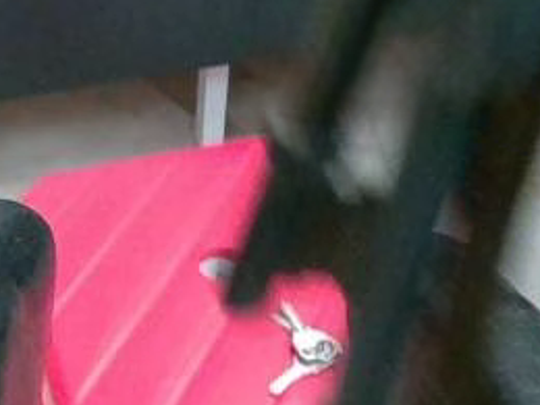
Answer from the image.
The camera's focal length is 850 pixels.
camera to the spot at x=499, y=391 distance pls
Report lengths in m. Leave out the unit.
0.072

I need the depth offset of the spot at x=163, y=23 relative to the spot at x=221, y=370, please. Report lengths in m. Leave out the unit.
0.583

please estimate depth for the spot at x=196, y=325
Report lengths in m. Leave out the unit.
0.509

